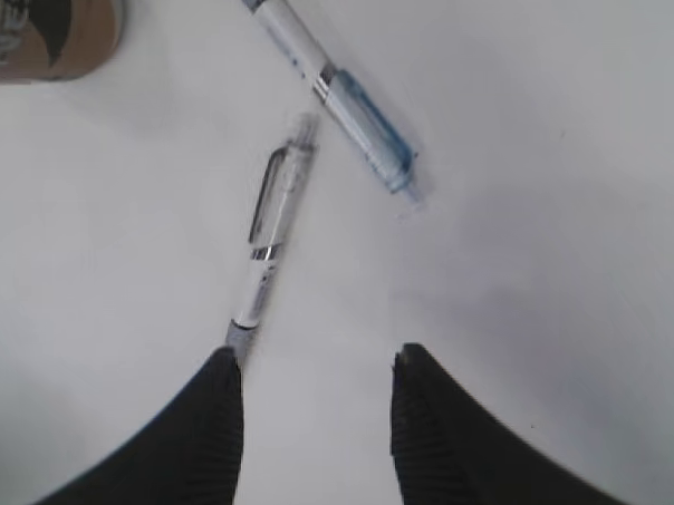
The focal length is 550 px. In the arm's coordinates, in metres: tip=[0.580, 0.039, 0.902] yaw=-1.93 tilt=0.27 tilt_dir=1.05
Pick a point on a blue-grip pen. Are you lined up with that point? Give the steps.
Blue-grip pen: pixel (345, 94)
Spot straight below the gripper: (381, 212)
Error right in the image: about -0.015 m
Error up in the image: about 0.046 m
Image right, in the arm's axes = (cos(yaw), sin(yaw)) = (cos(-1.93), sin(-1.93)) = (-0.352, -0.936)
Image up, in the arm's axes = (-sin(yaw), cos(yaw)) = (0.936, -0.352)
Move = error right * image right + error up * image up = -0.015 * (-0.352, -0.936) + 0.046 * (0.936, -0.352) = (0.048, -0.002) m
Goal = tip + move = (0.580, 0.039) + (0.048, -0.002) = (0.628, 0.037) m
Distance to move = sqrt(0.048^2 + (-0.002)^2) = 0.048 m
Lined up (within 0.02 m)? 0.048 >= 0.02, so no
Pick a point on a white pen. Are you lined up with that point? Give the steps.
White pen: pixel (273, 234)
Spot straight below the gripper: (381, 212)
Error right in the image: about -0.044 m
Error up in the image: about -0.012 m
Image right, in the arm's axes = (cos(yaw), sin(yaw)) = (cos(-1.93), sin(-1.93)) = (-0.352, -0.936)
Image up, in the arm's axes = (-sin(yaw), cos(yaw)) = (0.936, -0.352)
Move = error right * image right + error up * image up = -0.044 * (-0.352, -0.936) + (-0.012) * (0.936, -0.352) = (0.004, 0.045) m
Goal = tip + move = (0.580, 0.039) + (0.004, 0.045) = (0.584, 0.084) m
Distance to move = sqrt(0.004^2 + 0.045^2) = 0.045 m
Lined up (within 0.02 m)? 0.045 >= 0.02, so no
